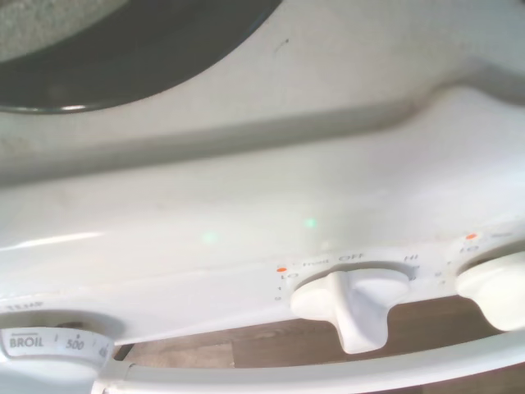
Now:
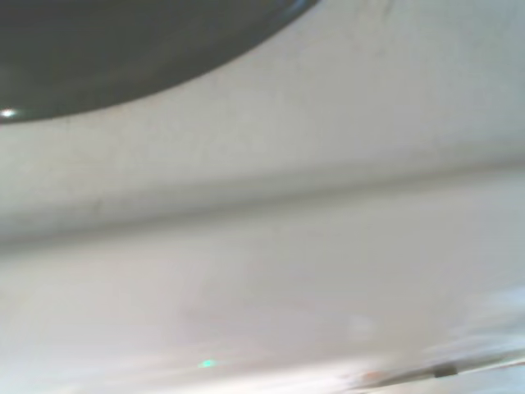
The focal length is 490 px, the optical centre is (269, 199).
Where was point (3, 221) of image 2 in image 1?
[72, 162]
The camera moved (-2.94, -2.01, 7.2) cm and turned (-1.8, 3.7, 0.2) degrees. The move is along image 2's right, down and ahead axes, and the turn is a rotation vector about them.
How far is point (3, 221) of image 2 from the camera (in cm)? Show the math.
In image 1: (72, 162)
Lens distortion: small
With the camera's turn undone = (72, 162) rotated by (1.8, -3.7, -0.2) degrees = (33, 146)
Disparity in y = 146 − 221 = -75 px
Pixels from centre = 146 − 199 = -53 px
Depth = (focal length × move down − pixels from centre × move ahead) / disparity = (490 × (-2.01) − (-53) × 7.2) / (-75) = (-984.9 − (-381.6)) / (-75) = -603.3 / (-75) = 8.0 cm
